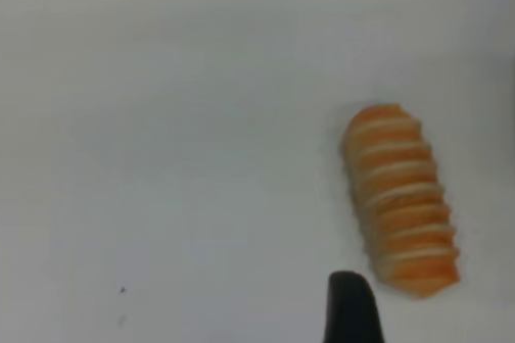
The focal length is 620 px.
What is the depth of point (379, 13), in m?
0.553
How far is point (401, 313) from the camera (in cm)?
45.8
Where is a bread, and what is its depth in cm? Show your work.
Pixel: (403, 211)
Edges: (371, 106), (428, 295)
Span in pixels = √((428 - 371)² + (295 - 106)²) = 197 px
Physical span ≈ 14.8 cm
Distance = focal length · physical span / span in pixels = 620 · 14.8 / 197 = 46.6 cm
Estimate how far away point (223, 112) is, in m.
0.518
